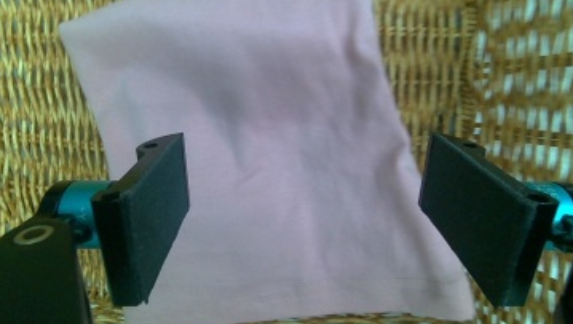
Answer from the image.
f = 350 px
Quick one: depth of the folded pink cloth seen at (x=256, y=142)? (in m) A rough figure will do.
0.19 m
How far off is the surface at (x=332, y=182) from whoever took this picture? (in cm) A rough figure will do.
19 cm
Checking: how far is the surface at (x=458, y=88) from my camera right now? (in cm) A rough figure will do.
19 cm
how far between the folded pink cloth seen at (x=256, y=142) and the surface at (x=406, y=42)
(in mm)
95 mm
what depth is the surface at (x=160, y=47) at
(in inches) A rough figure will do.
7 in
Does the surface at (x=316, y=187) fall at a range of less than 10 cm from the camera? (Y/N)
N
